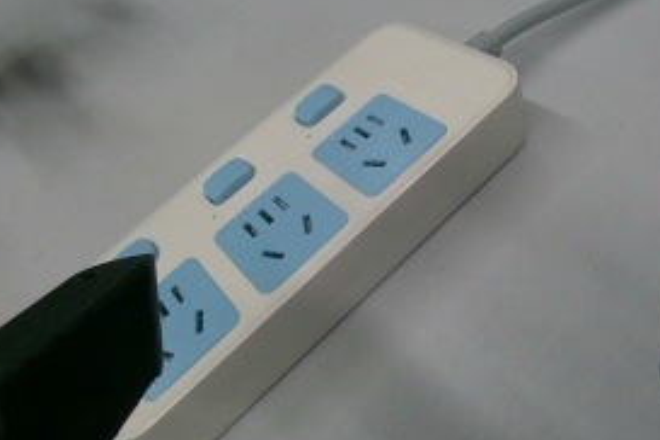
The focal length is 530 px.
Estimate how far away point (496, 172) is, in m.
0.185
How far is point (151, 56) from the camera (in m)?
0.317
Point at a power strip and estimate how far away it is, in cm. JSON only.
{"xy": [276, 238], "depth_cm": 16.0}
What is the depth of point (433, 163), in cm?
15.8
